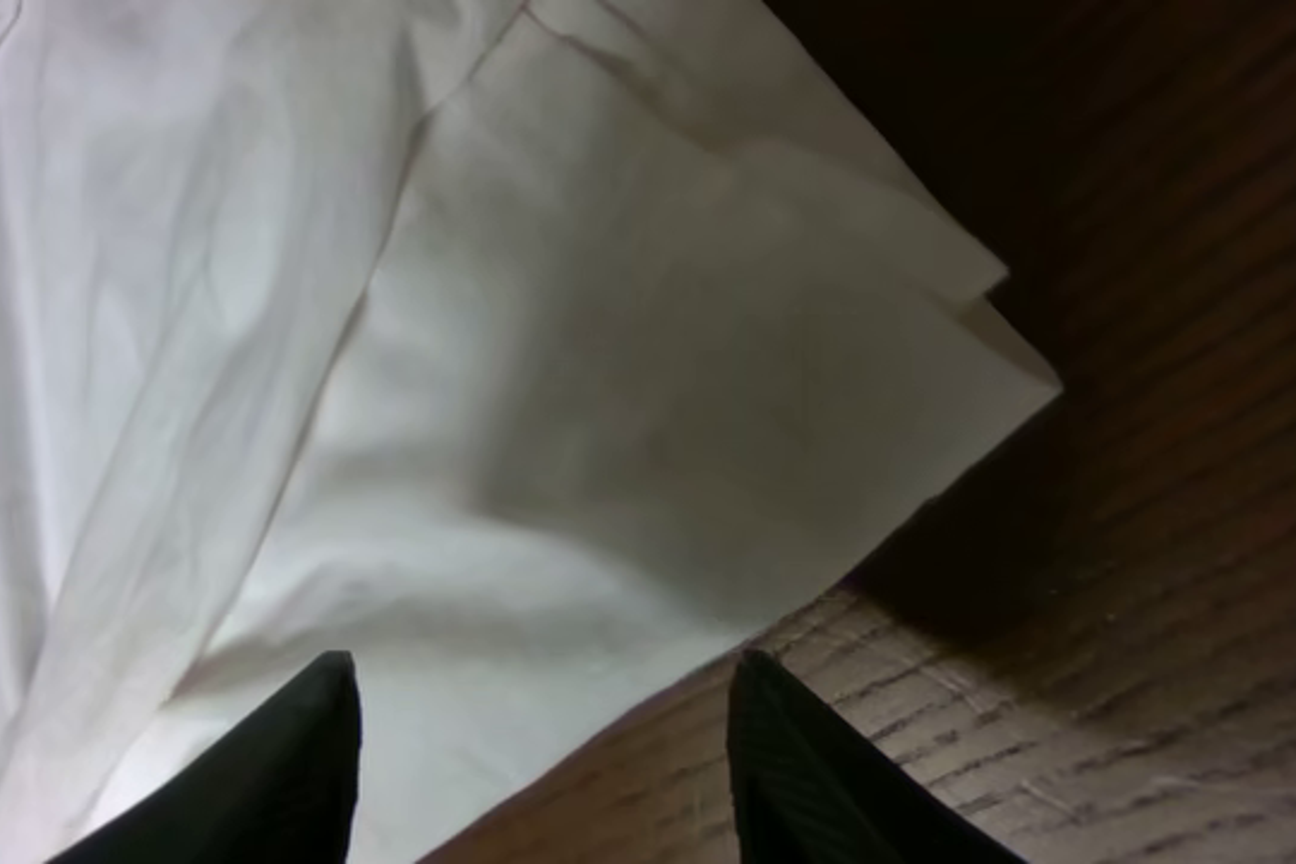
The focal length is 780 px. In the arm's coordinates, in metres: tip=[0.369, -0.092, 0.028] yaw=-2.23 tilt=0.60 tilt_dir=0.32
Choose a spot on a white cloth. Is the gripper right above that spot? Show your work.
White cloth: at (418, 334)
Going straight down, the gripper lands at: (661, 616)
Offset right in the image: about -0.048 m
Offset up in the image: about 0.046 m
Image right, in the arm's axes = (cos(yaw), sin(yaw)) = (cos(-2.23), sin(-2.23)) = (-0.612, -0.790)
Image up, in the arm's axes = (-sin(yaw), cos(yaw)) = (0.790, -0.612)
Move = offset right * image right + offset up * image up = -0.048 * (-0.612, -0.790) + 0.046 * (0.790, -0.612) = (0.066, 0.010) m
New position = tip + move = (0.369, -0.092) + (0.066, 0.010) = (0.435, -0.082) m
Length of the move = sqrt(0.066^2 + 0.010^2) = 0.067 m
Lined up (within 0.02 m)? 0.067 >= 0.02, so no
